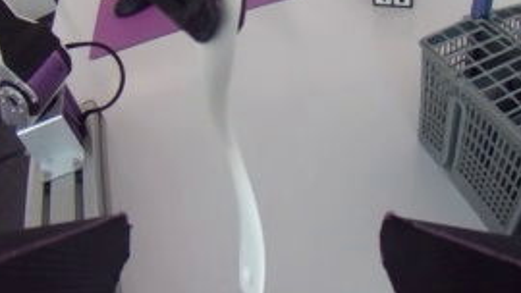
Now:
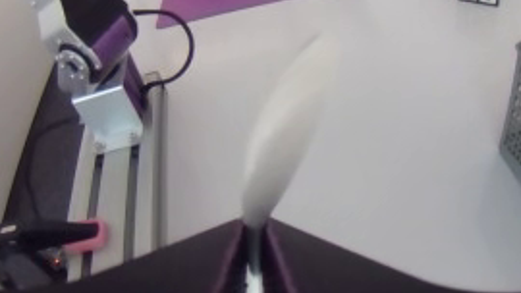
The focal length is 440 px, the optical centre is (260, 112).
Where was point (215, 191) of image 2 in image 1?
[154, 205]
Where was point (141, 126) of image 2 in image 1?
[83, 151]
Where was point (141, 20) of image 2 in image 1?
[74, 53]
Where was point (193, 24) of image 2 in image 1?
[123, 52]
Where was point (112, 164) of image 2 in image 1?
[59, 190]
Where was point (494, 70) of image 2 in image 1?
[410, 67]
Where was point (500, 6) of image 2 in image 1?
[414, 7]
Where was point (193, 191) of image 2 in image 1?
[135, 207]
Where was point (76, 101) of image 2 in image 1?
[20, 132]
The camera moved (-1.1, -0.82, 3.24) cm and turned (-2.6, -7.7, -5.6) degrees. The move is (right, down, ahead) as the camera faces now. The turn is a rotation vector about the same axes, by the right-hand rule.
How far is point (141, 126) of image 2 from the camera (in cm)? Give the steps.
In image 1: (83, 151)
Lens distortion: too large to triangulate
Depth by eye: about 43.5 cm
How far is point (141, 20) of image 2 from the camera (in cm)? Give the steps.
In image 1: (74, 53)
Lens distortion: too large to triangulate
Depth by eye: about 70.3 cm
